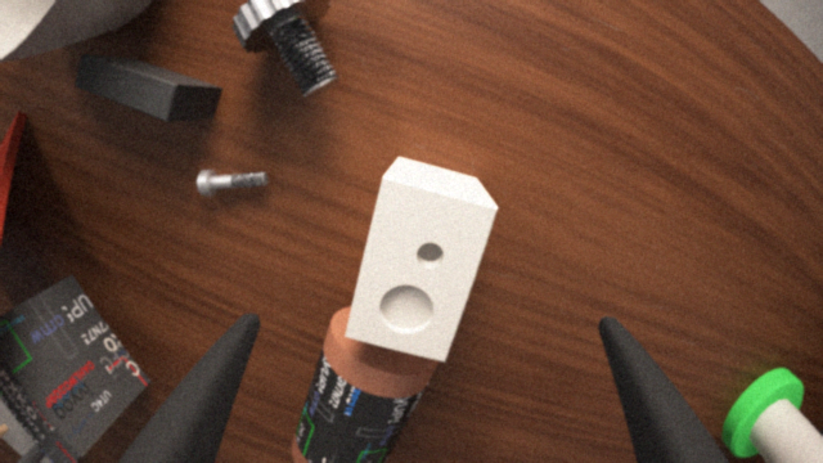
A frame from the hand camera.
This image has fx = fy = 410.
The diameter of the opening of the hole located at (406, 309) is 0.021 m.
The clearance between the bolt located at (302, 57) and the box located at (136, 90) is 0.030 m.
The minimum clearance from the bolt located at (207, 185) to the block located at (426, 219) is 0.066 m.
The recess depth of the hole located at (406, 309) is 0.003 m.
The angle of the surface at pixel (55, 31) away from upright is 11 degrees.
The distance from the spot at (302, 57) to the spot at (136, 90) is 0.086 m.
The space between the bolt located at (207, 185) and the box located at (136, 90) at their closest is 0.029 m.
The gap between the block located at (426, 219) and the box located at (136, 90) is 0.108 m.
